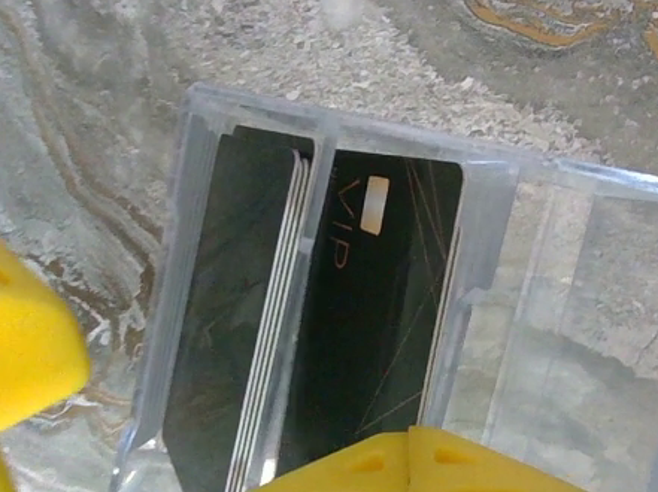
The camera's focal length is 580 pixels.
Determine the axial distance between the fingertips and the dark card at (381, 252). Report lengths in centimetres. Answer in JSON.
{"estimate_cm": 2.8}
